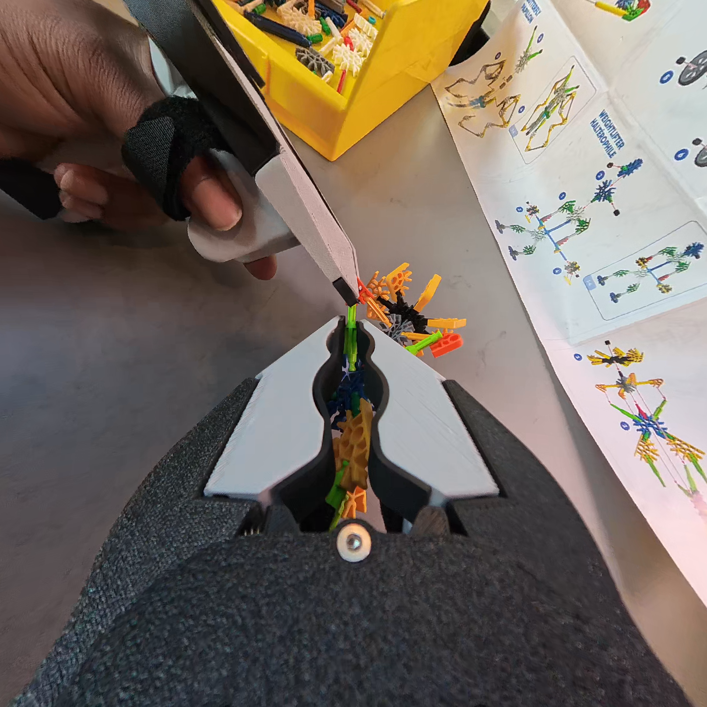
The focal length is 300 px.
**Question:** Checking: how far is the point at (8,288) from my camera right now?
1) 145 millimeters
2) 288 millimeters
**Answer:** 1

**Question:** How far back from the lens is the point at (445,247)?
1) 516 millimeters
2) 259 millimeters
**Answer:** 2

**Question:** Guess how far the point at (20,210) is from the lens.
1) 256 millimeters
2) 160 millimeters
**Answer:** 2

